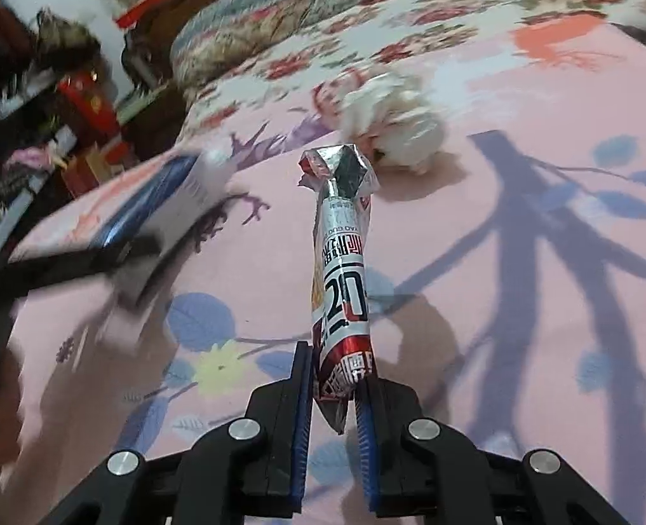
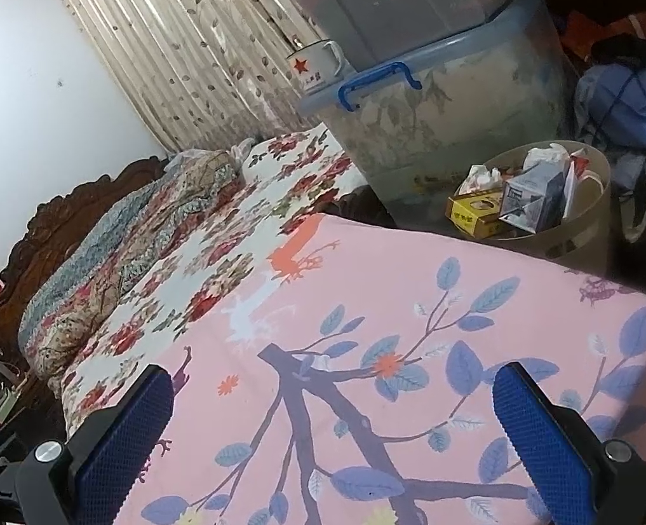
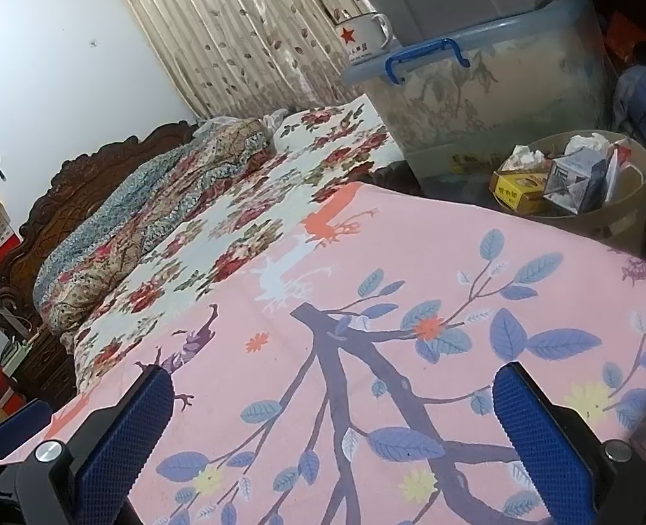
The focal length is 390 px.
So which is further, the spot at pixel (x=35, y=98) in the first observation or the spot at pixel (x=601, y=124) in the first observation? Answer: The spot at pixel (x=35, y=98) in the first observation
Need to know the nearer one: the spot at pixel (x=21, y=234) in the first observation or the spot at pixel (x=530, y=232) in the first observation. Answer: The spot at pixel (x=530, y=232) in the first observation
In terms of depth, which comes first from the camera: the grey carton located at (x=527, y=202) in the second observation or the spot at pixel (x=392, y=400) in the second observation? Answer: The spot at pixel (x=392, y=400) in the second observation
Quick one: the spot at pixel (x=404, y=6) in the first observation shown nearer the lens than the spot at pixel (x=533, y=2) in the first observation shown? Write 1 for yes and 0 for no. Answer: 0
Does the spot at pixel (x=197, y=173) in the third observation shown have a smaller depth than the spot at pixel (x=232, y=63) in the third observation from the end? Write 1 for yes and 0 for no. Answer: 0
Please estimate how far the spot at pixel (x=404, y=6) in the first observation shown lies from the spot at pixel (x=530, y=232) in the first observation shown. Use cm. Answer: Approximately 112.9 cm
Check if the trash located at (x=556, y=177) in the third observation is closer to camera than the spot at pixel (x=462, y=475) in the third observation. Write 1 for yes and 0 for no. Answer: 0
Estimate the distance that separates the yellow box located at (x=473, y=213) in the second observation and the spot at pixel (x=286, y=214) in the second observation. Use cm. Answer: Approximately 70.2 cm
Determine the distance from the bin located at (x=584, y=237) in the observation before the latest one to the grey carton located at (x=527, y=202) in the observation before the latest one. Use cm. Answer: Approximately 8.4 cm
